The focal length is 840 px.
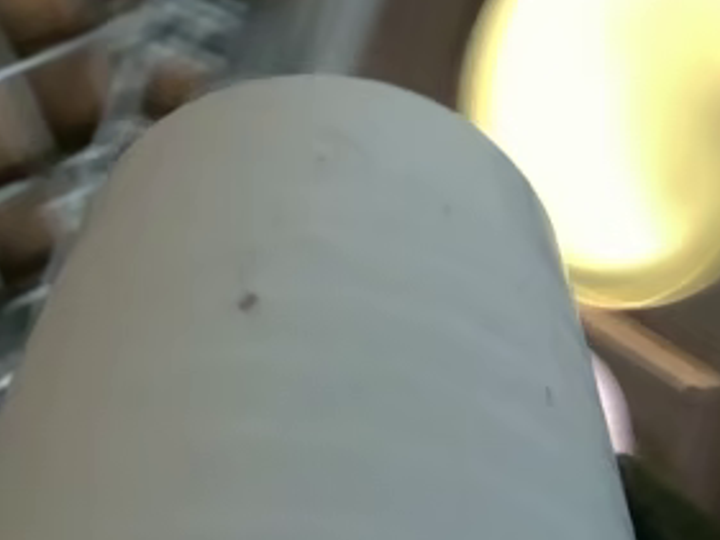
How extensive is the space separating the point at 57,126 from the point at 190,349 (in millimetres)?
245

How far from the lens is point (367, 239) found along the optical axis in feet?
0.276

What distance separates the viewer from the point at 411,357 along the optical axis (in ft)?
0.251

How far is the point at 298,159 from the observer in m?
0.091

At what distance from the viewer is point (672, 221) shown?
43.3cm

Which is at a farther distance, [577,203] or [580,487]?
[577,203]

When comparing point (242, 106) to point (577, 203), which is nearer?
point (242, 106)

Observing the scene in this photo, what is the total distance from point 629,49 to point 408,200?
354 mm

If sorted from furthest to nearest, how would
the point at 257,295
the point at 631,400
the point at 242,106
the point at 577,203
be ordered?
1. the point at 631,400
2. the point at 577,203
3. the point at 242,106
4. the point at 257,295

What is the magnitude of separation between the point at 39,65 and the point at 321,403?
0.255 metres

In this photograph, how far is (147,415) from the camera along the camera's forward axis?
0.071 metres

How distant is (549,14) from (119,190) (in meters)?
0.324

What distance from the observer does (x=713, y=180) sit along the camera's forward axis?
1.430 ft

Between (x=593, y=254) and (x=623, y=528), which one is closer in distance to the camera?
(x=623, y=528)

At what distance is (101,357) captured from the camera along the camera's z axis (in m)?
0.077

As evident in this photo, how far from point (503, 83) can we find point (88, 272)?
31.4cm

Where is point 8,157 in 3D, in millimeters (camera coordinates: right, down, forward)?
(-126, -40, 287)

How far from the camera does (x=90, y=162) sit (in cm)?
29.8

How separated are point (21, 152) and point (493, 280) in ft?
0.804

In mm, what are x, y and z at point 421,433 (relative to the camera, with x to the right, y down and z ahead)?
(5, 14, 71)

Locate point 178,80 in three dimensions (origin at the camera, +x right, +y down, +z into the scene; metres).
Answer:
(-0.069, -0.072, 0.307)

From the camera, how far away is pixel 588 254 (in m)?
0.415

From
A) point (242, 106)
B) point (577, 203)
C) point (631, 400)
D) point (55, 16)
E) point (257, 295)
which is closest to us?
point (257, 295)
